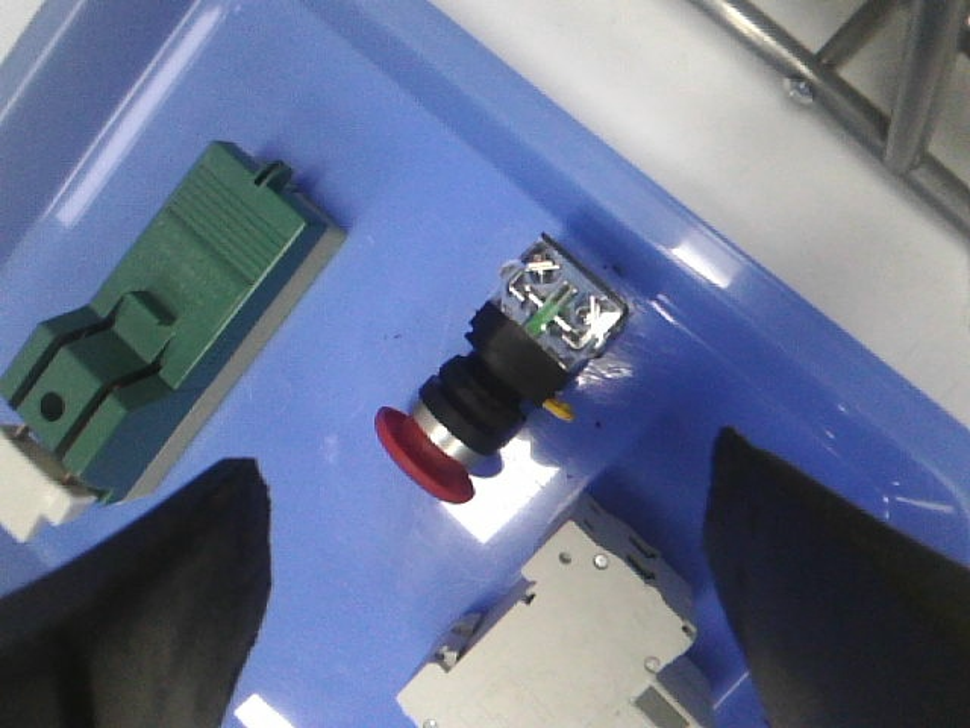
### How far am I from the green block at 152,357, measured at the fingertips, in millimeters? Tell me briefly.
Around 145 millimeters to the green block at 152,357.

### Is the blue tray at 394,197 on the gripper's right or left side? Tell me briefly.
Left!

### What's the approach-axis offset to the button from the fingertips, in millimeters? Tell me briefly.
89 millimeters forward.

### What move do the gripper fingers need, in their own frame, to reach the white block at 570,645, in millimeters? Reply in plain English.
22 millimeters to the right, 69 millimeters down and 53 millimeters forward in the hand's frame.

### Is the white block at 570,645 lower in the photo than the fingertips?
Yes.

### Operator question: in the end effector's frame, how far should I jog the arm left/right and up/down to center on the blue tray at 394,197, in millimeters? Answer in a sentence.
To line the gripper up with the blue tray at 394,197 in its own frame, it should move 27 millimeters to the left and 29 millimeters up.

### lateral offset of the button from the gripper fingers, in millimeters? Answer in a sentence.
It comes to 3 millimeters to the right.

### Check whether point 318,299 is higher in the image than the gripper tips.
Yes.

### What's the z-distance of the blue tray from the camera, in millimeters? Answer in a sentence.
Its depth is about 237 millimeters.

